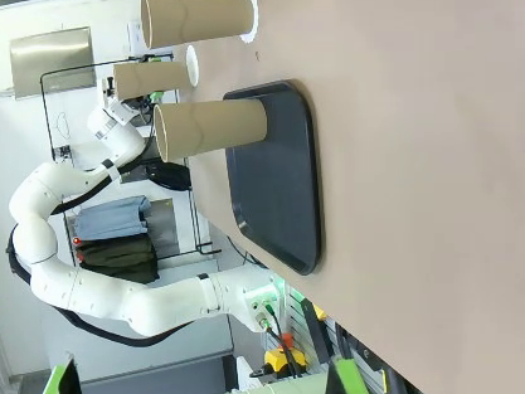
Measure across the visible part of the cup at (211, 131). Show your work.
Real span ≈ 6.8 cm
Endpoints: (208, 102), (213, 148)
Span in pixels = sqrt((213 - 208)^2 + (148 - 102)^2) = 46 px
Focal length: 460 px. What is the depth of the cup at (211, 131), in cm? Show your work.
Distance from the camera = focal length * real span / span in pixels = 460 * 6.8 / 46 = 68.0 cm
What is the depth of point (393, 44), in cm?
34.8
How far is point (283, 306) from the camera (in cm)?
111.9
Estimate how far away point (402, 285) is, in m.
0.42
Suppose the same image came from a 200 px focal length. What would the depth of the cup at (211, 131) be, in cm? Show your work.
Distance from the camera = focal length * real span / span in pixels = 200 * 6.8 / 46 = 29.6 cm
